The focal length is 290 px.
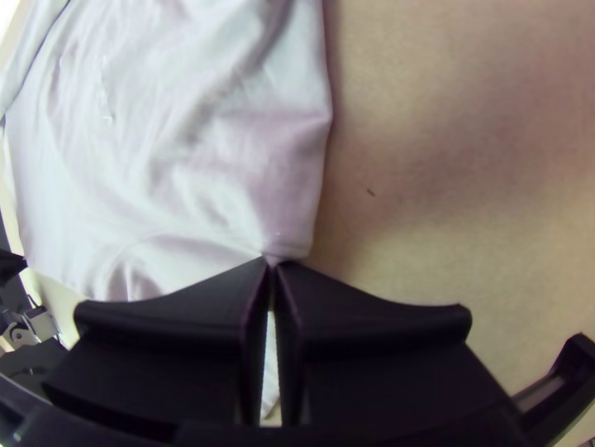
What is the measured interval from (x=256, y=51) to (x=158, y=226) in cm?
11.0

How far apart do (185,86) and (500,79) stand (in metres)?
0.14

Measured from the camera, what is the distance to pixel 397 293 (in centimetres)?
12.0

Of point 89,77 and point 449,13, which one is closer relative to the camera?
point 449,13

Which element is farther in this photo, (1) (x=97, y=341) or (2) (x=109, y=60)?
(2) (x=109, y=60)

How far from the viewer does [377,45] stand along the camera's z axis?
3.59 inches

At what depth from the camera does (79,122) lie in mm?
171

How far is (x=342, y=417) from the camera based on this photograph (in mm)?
31

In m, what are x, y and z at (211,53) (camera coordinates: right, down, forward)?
(-0.038, -0.077, 0.108)

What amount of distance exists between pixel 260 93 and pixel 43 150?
28.3 centimetres

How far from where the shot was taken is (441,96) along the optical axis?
0.09m

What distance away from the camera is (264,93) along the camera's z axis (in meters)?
0.11

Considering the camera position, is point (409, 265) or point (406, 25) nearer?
point (406, 25)

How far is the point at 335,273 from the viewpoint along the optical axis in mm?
128

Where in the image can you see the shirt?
(191, 150)

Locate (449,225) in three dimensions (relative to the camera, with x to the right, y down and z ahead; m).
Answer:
(0.061, 0.002, 0.103)

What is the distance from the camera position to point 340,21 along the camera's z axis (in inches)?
3.64

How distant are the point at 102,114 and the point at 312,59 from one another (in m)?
0.15
